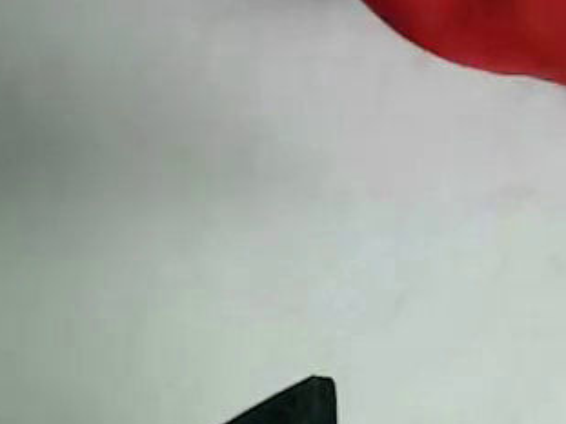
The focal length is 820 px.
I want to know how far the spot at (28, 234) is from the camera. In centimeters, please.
19.9 cm.
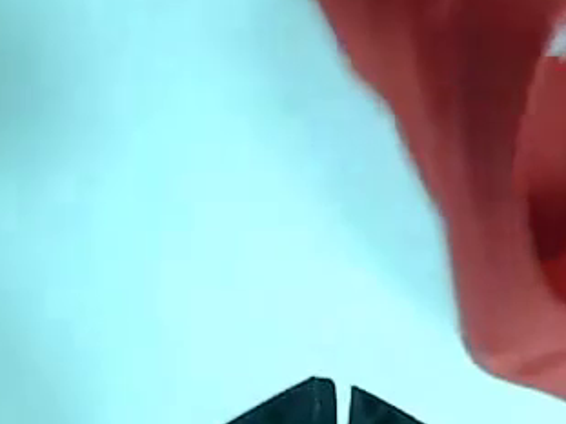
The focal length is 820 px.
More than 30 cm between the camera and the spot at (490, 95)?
No.
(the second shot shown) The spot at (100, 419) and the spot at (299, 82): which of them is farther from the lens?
The spot at (100, 419).
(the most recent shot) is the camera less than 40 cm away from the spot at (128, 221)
Yes.
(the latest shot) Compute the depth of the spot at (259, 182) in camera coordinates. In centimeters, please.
20.2 cm.
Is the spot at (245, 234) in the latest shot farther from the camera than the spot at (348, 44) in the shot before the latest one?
Yes.
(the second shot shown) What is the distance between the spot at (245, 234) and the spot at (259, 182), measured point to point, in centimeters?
1.4 cm.
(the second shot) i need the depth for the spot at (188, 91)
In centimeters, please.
19.7 cm.
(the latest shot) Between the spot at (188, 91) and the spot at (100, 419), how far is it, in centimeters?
9.5 cm.
